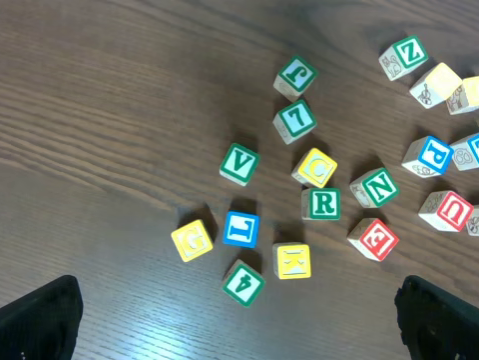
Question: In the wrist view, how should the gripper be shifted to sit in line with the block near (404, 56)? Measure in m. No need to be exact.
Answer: right: 0.17, up: 0.04

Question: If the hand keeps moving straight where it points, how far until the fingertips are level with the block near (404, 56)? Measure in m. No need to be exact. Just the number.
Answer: 0.29

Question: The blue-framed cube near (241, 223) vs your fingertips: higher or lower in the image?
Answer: higher

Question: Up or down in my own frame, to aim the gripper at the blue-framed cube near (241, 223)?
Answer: down

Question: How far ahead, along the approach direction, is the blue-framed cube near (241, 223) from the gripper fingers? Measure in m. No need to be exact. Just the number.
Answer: 0.18

